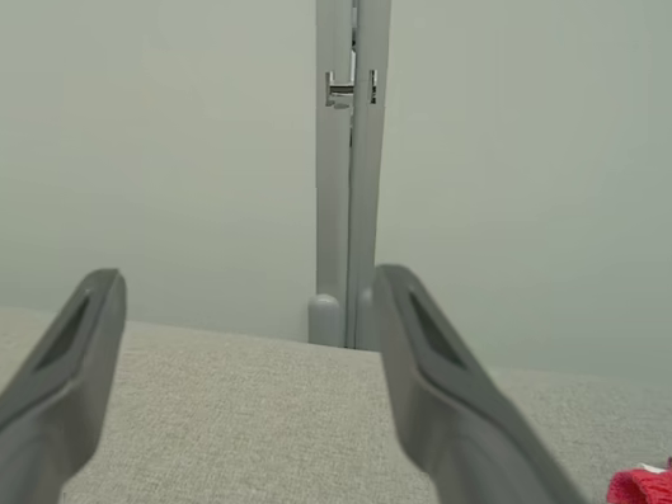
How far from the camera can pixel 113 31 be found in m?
0.64

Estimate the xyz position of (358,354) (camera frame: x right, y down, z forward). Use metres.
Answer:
(0.015, 0.073, 0.454)

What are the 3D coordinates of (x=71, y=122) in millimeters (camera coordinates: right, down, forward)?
(-306, -152, 686)

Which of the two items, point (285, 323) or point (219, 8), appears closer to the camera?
point (219, 8)

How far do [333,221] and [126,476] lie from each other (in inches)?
17.47

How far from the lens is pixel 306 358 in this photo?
0.43m

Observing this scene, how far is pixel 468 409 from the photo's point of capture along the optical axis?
8.1cm

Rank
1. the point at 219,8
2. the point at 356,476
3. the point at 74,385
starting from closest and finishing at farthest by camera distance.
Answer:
the point at 74,385 < the point at 356,476 < the point at 219,8

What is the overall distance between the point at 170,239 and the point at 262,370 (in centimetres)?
37.1

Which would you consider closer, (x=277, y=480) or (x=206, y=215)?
(x=277, y=480)

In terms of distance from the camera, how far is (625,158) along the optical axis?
664mm

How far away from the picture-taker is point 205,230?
28.74 inches

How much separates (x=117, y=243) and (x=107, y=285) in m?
0.69

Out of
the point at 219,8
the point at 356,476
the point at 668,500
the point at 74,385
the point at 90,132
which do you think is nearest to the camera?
the point at 74,385

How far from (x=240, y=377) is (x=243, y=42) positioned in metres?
0.38

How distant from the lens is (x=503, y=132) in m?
0.66

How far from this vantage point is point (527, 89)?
0.64 metres

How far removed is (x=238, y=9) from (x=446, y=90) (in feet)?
0.74

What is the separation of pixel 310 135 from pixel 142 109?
0.19 meters

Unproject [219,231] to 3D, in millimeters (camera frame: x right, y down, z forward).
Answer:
(-138, -24, 728)

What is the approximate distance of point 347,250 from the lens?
73.2cm

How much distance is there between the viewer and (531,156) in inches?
26.47

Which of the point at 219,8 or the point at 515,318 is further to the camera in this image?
the point at 515,318
